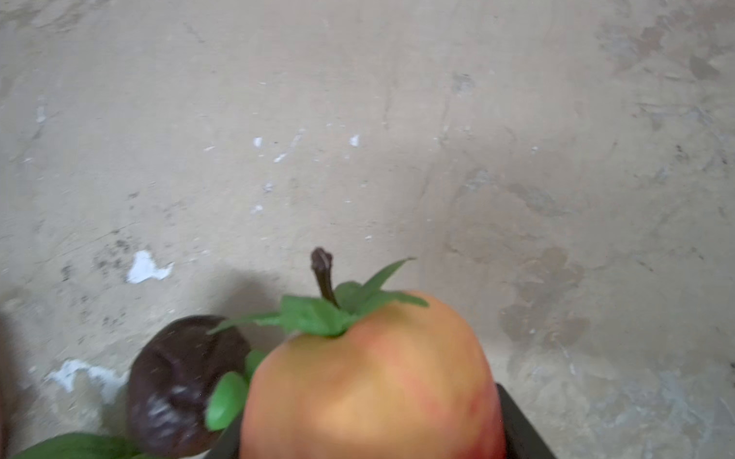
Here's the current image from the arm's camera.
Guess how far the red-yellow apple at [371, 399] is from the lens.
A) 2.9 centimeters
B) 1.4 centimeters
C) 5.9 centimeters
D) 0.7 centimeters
C
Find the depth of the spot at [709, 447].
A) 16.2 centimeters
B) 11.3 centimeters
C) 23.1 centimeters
A
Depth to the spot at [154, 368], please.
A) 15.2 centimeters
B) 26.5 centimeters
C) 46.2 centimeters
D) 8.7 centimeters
A
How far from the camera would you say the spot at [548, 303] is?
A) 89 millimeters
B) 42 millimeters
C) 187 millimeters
C
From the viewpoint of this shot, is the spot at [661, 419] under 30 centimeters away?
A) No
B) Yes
B
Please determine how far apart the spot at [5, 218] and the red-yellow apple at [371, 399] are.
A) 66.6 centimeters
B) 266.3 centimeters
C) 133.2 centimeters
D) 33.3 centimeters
D
